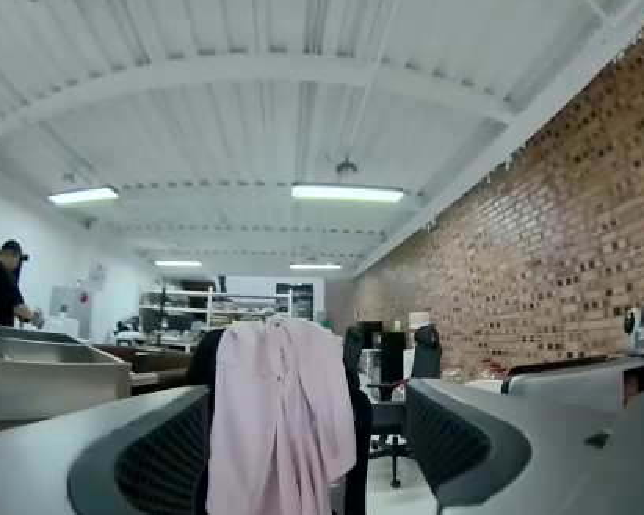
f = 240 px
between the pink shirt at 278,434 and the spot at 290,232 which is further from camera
The spot at 290,232.

